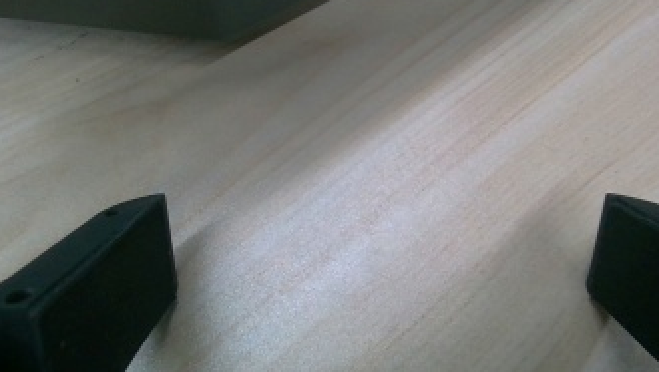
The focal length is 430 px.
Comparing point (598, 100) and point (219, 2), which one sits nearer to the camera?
point (219, 2)

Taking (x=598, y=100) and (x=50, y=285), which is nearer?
(x=50, y=285)

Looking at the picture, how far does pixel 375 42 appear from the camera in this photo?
0.552ft

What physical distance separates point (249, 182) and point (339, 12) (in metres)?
0.083

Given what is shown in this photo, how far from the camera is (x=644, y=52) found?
164 millimetres

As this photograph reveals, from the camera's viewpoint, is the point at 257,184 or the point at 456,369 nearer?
the point at 456,369

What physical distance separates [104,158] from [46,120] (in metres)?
0.029

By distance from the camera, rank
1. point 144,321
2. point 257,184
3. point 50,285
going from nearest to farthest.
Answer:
point 50,285 → point 144,321 → point 257,184

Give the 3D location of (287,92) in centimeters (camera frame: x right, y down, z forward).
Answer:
(-1.5, -3.4, 15.8)

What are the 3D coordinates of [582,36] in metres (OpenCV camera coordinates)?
(0.101, -0.060, 0.169)

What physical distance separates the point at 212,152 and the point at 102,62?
6.2 centimetres

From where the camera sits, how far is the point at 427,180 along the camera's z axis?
14.1cm

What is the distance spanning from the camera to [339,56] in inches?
6.51

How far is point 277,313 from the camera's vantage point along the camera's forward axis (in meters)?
0.122

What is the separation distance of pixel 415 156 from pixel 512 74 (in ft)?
0.176

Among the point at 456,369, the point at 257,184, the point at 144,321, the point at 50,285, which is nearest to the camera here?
the point at 50,285

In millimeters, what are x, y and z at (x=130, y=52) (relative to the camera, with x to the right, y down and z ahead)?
(-77, -52, 168)

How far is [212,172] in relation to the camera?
143 mm

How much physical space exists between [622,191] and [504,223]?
42mm

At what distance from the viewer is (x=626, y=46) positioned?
166mm

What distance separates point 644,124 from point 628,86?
0.017m

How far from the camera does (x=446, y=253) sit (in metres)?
0.129

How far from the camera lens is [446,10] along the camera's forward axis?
0.577 ft
